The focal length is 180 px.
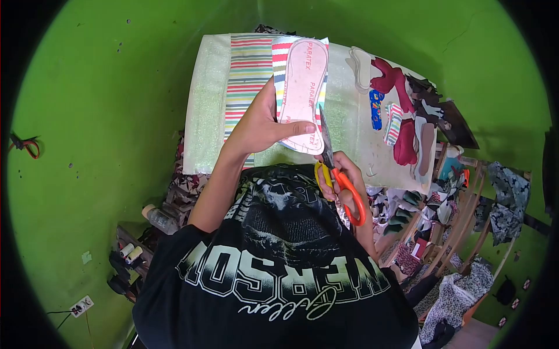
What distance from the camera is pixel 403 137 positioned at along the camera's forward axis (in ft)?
2.131

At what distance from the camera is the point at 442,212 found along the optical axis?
2.692 ft

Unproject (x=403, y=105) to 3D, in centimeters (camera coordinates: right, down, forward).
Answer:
(54.5, -30.7, 64.4)

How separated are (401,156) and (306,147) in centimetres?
64.4

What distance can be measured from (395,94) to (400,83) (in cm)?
7.3

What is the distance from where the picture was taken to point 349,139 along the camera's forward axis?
668 millimetres

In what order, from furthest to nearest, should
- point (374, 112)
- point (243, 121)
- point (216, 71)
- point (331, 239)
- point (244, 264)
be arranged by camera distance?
point (374, 112), point (216, 71), point (331, 239), point (243, 121), point (244, 264)

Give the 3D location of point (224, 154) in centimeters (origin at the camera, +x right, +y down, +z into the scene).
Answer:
(-9.0, -2.8, 26.0)

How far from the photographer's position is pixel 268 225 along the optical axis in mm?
264

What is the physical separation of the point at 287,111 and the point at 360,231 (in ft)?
0.859

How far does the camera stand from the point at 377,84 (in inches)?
24.72

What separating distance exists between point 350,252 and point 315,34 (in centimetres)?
168.3

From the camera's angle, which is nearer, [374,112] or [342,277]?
[342,277]

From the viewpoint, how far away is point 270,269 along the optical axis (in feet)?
0.647

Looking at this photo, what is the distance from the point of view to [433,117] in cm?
61.2

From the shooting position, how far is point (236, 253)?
0.212 m

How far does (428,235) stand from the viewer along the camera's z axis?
35.24 inches

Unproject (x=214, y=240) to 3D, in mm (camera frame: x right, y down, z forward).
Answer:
(-101, 99, 234)

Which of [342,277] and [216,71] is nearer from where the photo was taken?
[342,277]

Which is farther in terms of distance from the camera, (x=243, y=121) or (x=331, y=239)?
(x=331, y=239)

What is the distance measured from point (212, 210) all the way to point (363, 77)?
711 millimetres

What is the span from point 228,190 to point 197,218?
0.309ft

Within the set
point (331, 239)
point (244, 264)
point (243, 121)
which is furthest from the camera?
point (331, 239)
